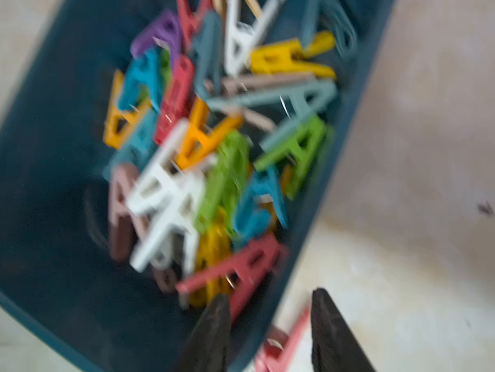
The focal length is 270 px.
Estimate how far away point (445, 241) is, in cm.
15.8
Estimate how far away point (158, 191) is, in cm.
15.4
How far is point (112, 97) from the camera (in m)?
0.187
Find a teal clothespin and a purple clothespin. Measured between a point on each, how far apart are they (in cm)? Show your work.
Teal clothespin: at (324, 4), depth ~ 18.5 cm
Purple clothespin: at (162, 34), depth ~ 19.0 cm
Offset in the image plane ~ 11.3 cm
Depth offset = 19.0 - 18.5 = 0.5 cm
Distance = sqrt(offset in the image plane**2 + depth offset**2) = sqrt(11.3**2 + 0.5**2) = 11.3 cm
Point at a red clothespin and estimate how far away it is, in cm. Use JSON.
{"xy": [251, 263], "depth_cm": 14.5}
